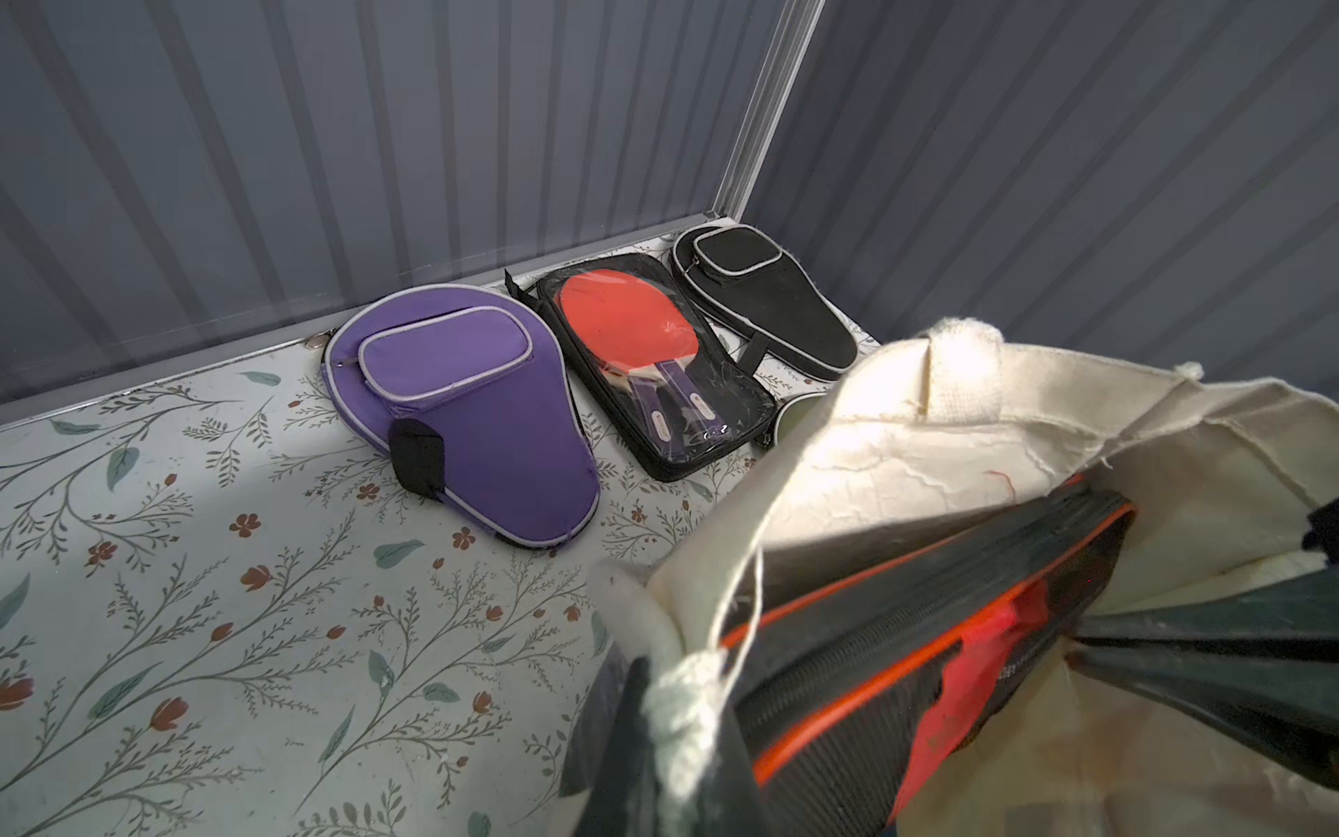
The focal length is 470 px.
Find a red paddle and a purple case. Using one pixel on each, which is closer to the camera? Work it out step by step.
Red paddle: pixel (621, 312), depth: about 51.7 cm
Purple case: pixel (443, 373), depth: about 41.6 cm
Depths: 41.6 < 51.7
Answer: purple case
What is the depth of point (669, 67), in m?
0.543
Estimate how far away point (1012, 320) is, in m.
0.602
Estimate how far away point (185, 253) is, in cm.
35.5
